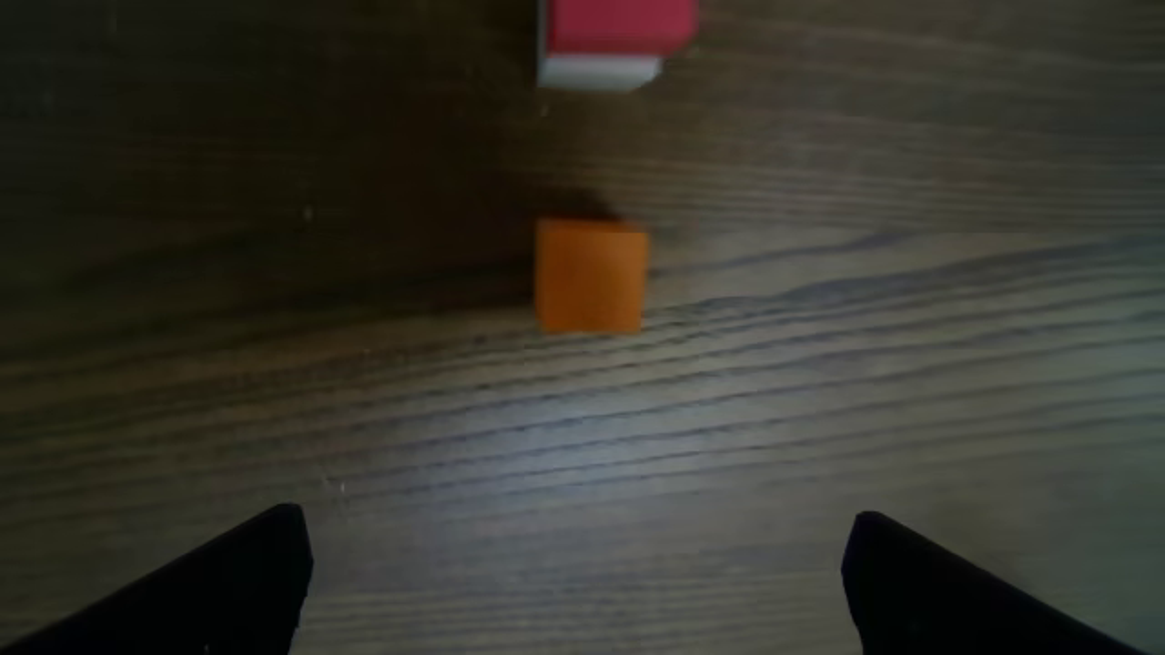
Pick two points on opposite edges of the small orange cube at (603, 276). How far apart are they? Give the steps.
True size ≈ 2.7 cm
Edge pixels: (536, 274), (645, 278)
Size in pixels = √((645 - 536)² + (278 - 274)²) = 109 px
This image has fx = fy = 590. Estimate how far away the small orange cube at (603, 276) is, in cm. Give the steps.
Distance = focal length · true size / size in pixels = 590 · 2.7 / 109 = 14.6 cm
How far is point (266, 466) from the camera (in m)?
0.173
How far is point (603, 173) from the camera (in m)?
0.164
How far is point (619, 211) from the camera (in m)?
0.167
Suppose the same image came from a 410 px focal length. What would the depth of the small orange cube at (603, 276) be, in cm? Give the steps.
Distance = focal length · true size / size in pixels = 410 · 2.7 / 109 = 10.2 cm
